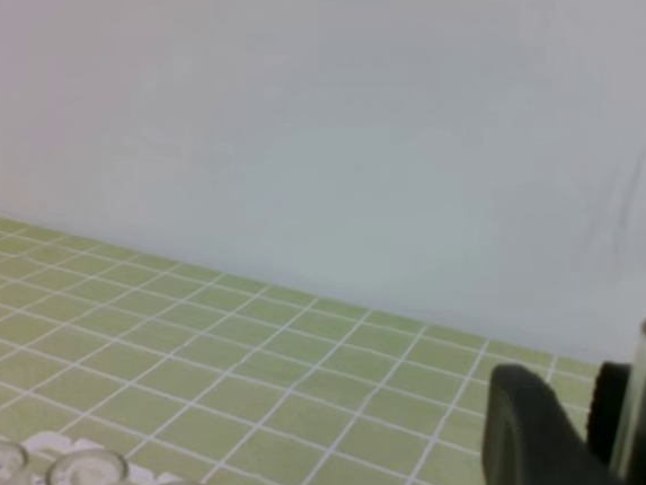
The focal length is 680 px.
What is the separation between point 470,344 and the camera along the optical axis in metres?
0.507

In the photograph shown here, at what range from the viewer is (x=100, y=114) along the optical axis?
2.041 ft

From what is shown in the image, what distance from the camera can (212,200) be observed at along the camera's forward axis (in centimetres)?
59.9

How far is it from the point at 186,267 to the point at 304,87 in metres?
0.196

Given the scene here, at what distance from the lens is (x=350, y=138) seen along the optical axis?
529mm

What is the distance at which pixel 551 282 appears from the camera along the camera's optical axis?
50.0 cm

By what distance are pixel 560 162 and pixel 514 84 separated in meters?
0.062

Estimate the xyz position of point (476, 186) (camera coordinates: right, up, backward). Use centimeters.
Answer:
(11.0, 4.0, -50.1)

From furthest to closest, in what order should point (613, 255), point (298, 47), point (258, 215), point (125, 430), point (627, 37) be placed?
point (258, 215) → point (298, 47) → point (613, 255) → point (627, 37) → point (125, 430)

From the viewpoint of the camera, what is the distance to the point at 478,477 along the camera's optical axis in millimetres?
363

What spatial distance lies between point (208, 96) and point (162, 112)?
0.162ft

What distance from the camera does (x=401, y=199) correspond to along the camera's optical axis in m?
0.526

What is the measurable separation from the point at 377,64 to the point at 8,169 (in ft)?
1.336

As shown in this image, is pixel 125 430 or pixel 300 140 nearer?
pixel 125 430

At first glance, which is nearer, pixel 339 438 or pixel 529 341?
pixel 339 438

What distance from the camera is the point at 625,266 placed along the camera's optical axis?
0.478m

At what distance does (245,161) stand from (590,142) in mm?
265

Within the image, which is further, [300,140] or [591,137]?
[300,140]

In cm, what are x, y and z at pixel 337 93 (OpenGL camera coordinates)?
(1.1, 11.2, -52.2)

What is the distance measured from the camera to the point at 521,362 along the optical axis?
48.5cm

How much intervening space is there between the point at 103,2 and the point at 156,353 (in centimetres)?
30.8

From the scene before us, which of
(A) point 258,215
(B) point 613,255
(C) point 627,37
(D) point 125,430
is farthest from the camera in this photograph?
(A) point 258,215

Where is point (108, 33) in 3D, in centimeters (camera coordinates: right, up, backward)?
(-18.2, 17.7, -59.1)
